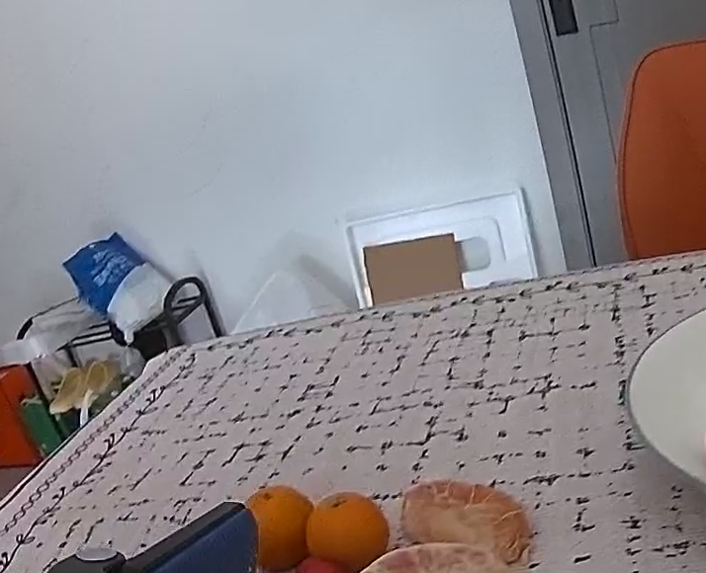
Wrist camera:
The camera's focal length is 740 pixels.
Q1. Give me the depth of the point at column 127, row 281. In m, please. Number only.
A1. 2.04

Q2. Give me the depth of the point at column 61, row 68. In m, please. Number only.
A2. 2.04

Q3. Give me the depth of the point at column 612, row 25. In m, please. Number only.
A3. 1.58

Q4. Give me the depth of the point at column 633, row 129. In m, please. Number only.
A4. 0.74

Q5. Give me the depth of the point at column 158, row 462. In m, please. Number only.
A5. 0.49

